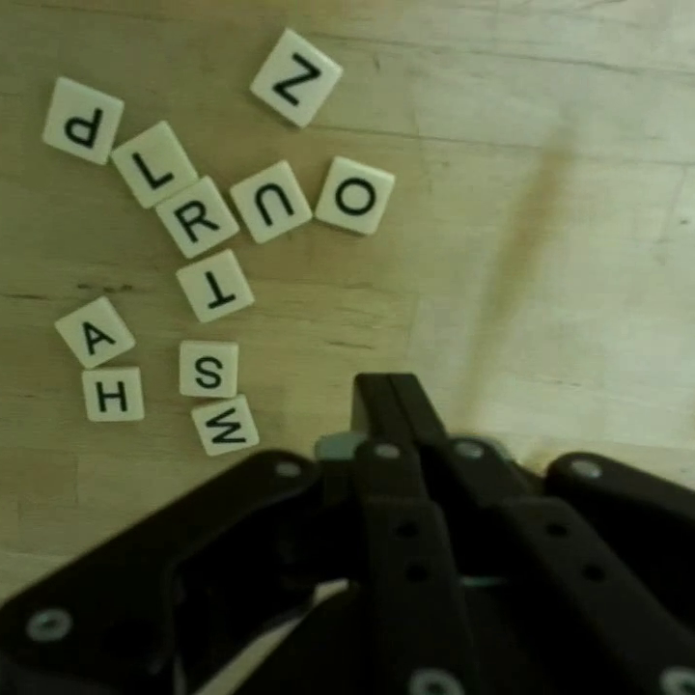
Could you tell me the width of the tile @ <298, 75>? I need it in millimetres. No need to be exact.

19

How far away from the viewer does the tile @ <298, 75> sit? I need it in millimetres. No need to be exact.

191

